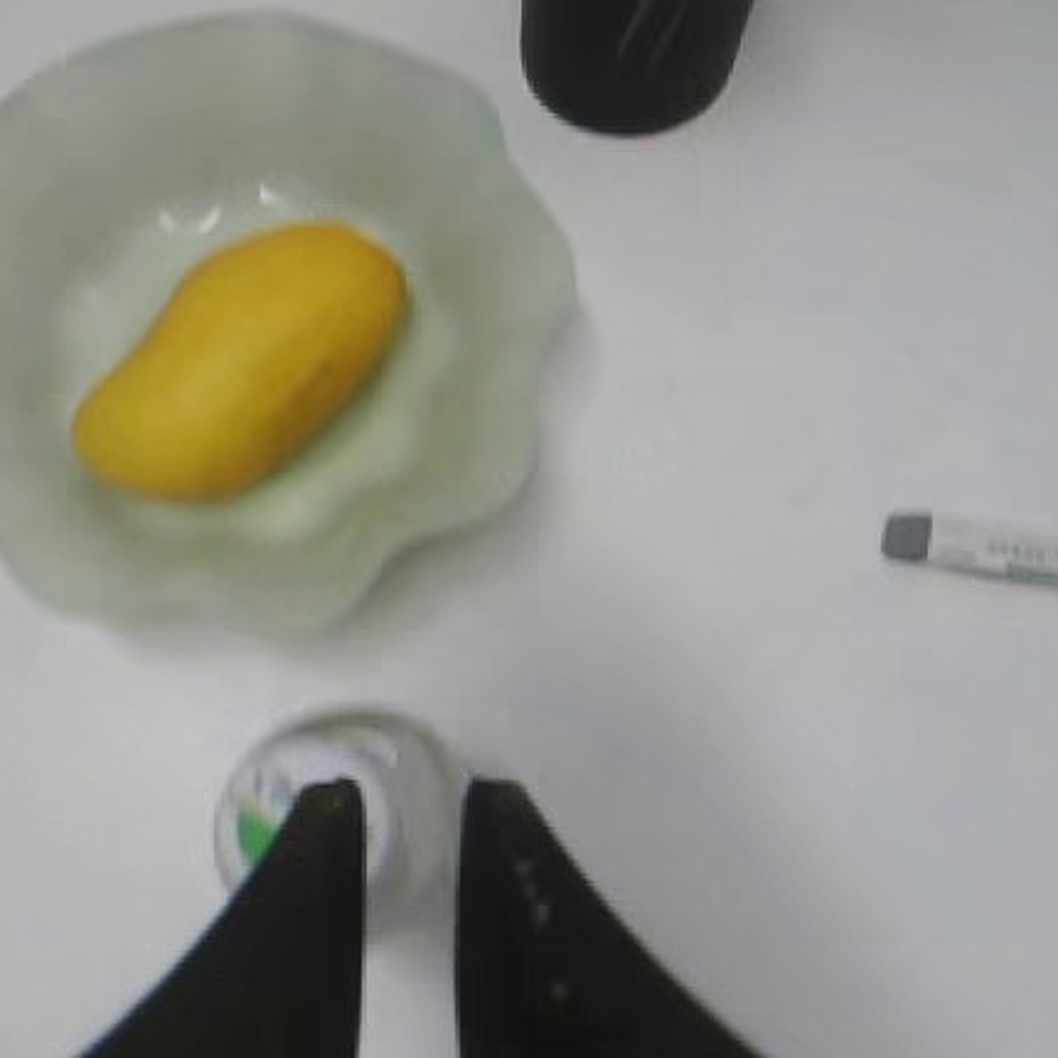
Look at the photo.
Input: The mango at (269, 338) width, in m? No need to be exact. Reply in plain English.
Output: Side to side, the width of the mango at (269, 338) is about 0.06 m.
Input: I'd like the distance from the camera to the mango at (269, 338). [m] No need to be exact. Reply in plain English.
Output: The distance from the camera to the mango at (269, 338) is 0.37 m.
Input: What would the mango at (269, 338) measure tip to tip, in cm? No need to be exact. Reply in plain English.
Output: The true length of the mango at (269, 338), not its pixel size, is 11 cm.
